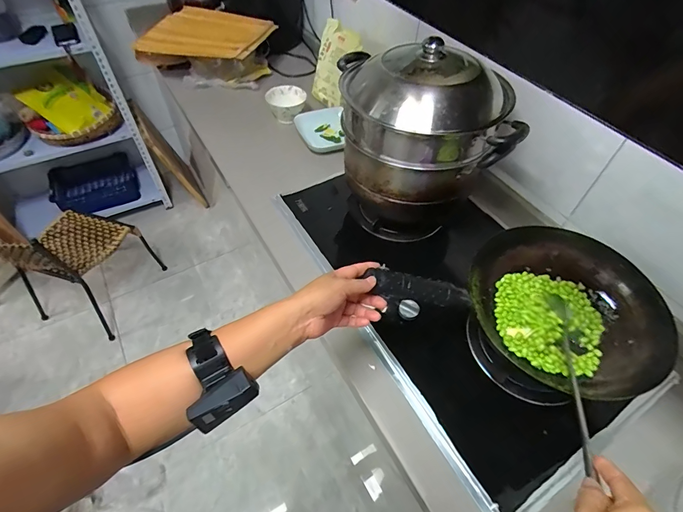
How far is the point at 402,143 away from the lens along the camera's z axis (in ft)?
2.313

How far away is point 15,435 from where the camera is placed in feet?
0.849

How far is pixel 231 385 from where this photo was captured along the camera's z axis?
373mm

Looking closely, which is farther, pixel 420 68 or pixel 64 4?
pixel 64 4

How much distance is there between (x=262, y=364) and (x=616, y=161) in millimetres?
734

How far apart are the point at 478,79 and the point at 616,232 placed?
41.8 centimetres

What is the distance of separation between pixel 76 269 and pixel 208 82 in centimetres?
81.2

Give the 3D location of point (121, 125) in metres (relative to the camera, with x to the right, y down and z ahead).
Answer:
(-0.961, -0.569, 1.598)

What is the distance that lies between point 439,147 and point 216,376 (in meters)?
0.562

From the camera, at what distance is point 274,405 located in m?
1.364

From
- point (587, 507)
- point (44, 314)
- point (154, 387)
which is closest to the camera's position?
point (587, 507)

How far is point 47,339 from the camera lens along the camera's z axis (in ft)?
4.714

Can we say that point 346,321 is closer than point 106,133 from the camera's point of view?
Yes

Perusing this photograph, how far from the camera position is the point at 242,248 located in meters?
1.777

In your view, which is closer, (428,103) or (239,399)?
(239,399)

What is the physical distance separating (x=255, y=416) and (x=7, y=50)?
154.2cm

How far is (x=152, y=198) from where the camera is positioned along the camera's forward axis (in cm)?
186.3

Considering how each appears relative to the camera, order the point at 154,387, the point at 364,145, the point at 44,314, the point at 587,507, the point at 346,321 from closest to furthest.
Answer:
the point at 587,507
the point at 154,387
the point at 346,321
the point at 364,145
the point at 44,314

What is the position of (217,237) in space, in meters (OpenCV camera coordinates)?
(-0.619, -0.091, 1.830)

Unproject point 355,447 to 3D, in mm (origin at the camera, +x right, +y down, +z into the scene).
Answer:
(48, 649, 1240)

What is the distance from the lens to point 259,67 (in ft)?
4.476

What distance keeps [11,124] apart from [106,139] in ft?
0.986

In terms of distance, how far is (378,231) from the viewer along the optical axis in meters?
0.858
